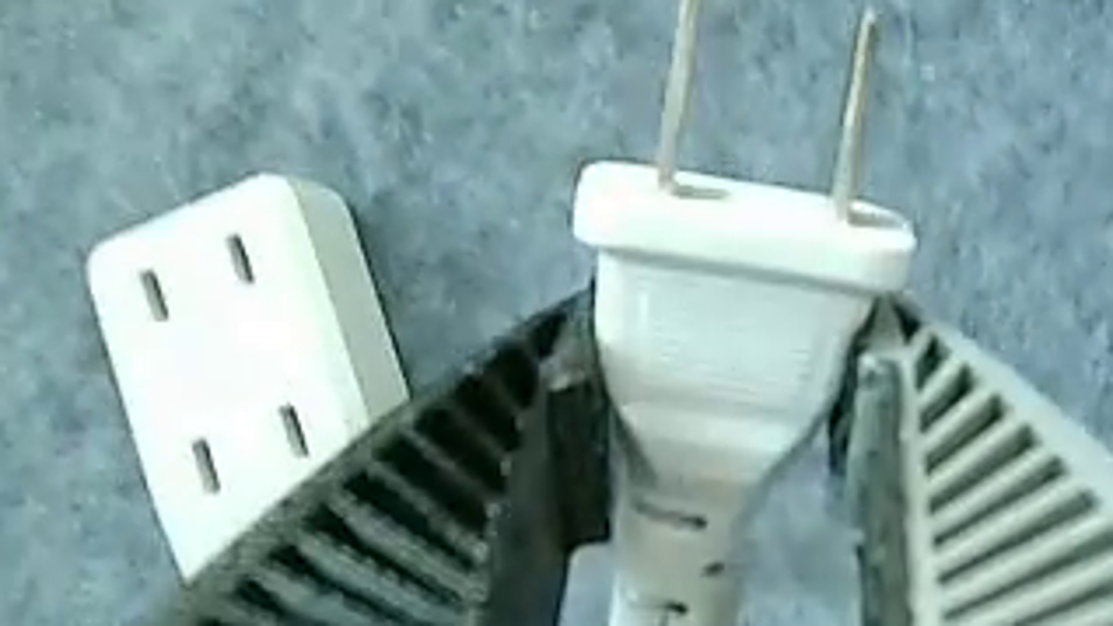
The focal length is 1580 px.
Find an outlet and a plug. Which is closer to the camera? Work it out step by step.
Outlet: at (250, 354), depth ≈ 19.3 cm
Plug: at (743, 271), depth ≈ 12.3 cm
Comparison: 12.3 < 19.3
Closer: plug
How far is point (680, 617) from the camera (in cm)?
13.0
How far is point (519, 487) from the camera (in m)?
0.11
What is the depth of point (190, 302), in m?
0.20
